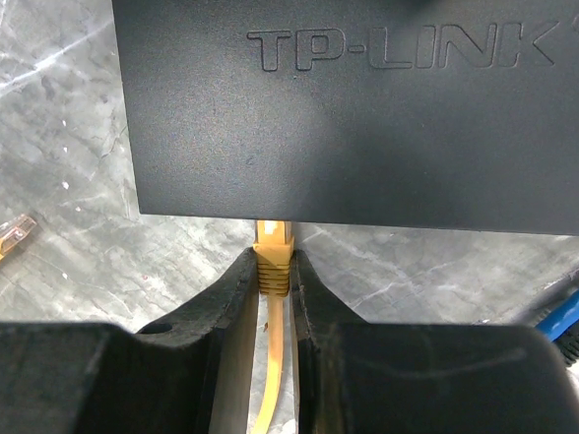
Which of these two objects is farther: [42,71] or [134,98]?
[42,71]

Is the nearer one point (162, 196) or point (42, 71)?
point (162, 196)

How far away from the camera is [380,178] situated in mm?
109

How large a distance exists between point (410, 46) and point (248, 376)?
0.098 m

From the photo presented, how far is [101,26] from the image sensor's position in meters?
0.137

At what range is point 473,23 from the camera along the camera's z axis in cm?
9.2

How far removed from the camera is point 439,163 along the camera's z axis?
10.4 centimetres

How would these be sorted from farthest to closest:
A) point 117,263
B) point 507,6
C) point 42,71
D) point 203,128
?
point 117,263 > point 42,71 > point 203,128 > point 507,6

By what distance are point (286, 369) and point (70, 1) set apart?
16.7 centimetres

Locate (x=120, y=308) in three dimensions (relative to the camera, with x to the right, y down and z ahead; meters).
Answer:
(-0.077, 0.042, 0.177)

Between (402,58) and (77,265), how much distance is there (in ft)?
0.521

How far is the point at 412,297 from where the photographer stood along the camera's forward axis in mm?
148

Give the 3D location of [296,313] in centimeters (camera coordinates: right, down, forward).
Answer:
(0.2, 2.2, 8.8)

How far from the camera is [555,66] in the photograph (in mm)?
92

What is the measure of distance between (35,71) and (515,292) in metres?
0.199

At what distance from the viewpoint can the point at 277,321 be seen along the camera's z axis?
15.1cm

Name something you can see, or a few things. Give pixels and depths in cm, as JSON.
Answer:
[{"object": "TP-LINK lettering", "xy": [398, 46], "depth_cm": 9.6}, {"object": "moulded yellow plug", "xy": [273, 257], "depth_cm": 13.6}]

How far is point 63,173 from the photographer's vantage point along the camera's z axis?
160 millimetres
